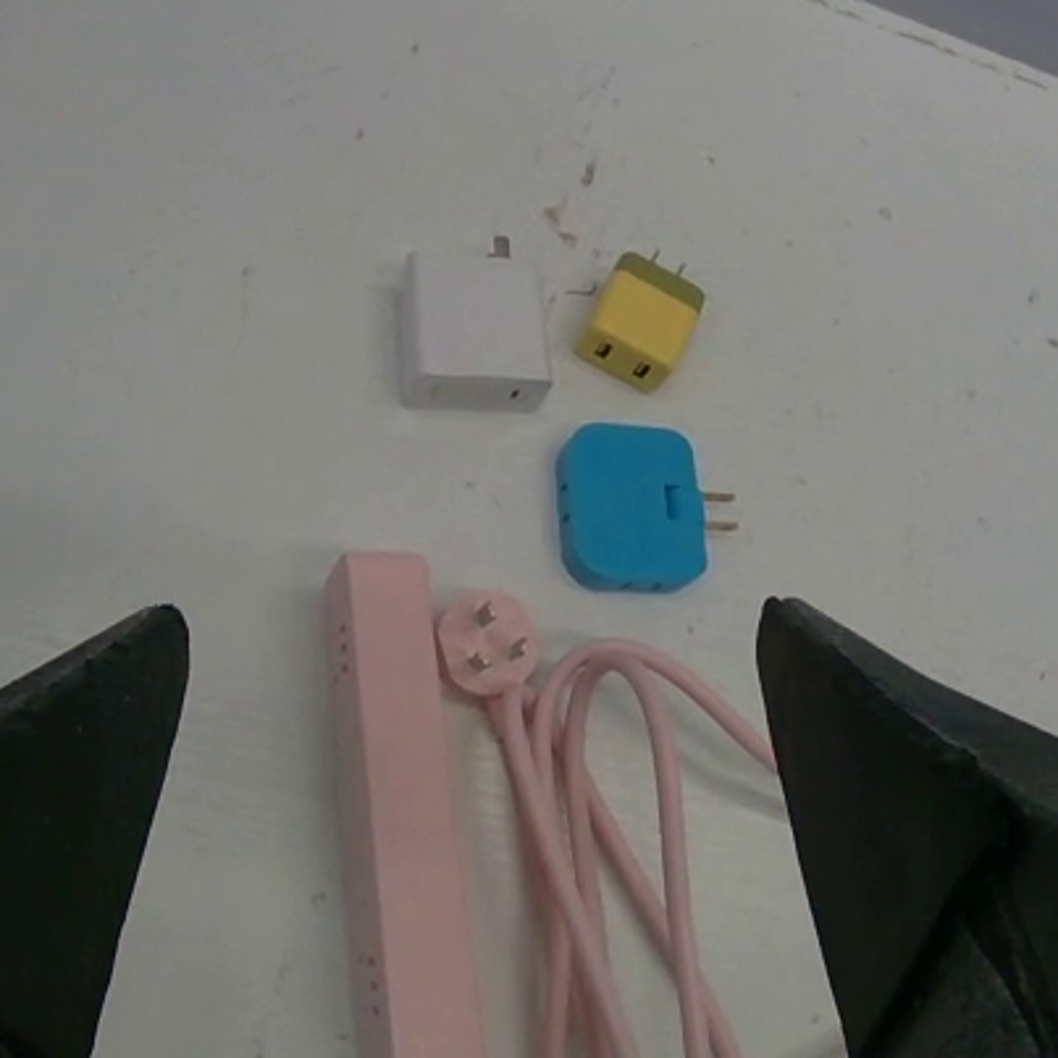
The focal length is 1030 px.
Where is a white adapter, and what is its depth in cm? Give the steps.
Position in the image: (471, 313)
Edge pixels: (475, 258), (475, 408)
Size in the image = 408 - 258 = 150 px
True size ≈ 6.0 cm
Depth = focal length * true size / size in the image = 1030 * 6.0 / 150 = 41.2 cm
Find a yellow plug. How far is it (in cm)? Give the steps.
Position in the image: (647, 313)
Edge pixels: (614, 373), (668, 271)
Size in the image = sqrt((668 - 614)^2 + (373 - 271)^2) = 115 px
True size ≈ 4.9 cm
Depth = focal length * true size / size in the image = 1030 * 4.9 / 115 = 43.9 cm
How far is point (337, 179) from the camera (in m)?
0.437
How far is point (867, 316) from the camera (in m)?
0.491
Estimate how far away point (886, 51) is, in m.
0.585
